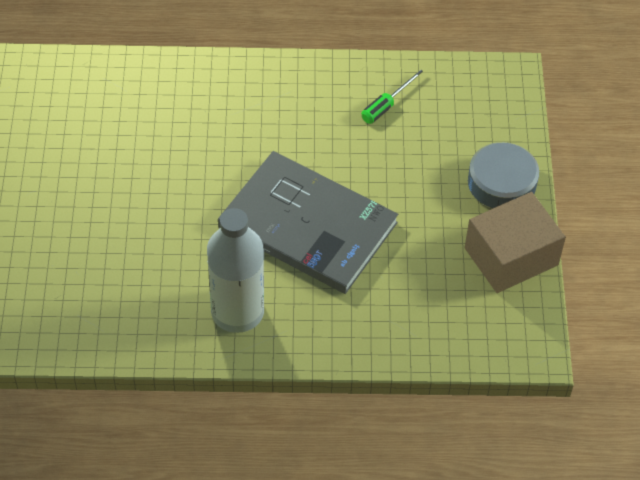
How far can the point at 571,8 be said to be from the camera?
3049 mm

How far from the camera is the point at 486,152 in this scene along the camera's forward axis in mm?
1962

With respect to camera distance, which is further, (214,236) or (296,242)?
(296,242)

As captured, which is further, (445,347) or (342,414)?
(342,414)

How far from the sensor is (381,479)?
2474mm

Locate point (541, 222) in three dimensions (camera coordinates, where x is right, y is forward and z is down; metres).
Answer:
(0.260, 1.871, -0.021)

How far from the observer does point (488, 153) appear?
196.1cm

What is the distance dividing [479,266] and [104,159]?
48.5 centimetres

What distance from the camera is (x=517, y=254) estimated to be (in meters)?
1.844

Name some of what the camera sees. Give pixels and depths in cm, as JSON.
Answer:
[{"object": "screwdriver", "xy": [383, 103], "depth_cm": 202.1}, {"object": "can", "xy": [502, 174], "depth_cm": 194.3}]

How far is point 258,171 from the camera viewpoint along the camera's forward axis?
195.9 centimetres

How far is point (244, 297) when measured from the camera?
1.789 m

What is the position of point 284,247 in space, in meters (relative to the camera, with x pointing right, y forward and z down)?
(-0.042, 1.895, 0.009)

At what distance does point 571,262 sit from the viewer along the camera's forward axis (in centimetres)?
271.4

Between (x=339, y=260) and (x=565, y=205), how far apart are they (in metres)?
0.987

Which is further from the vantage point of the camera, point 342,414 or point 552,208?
point 342,414

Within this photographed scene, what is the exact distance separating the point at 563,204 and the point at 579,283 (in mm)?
165

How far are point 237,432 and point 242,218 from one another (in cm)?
86.4
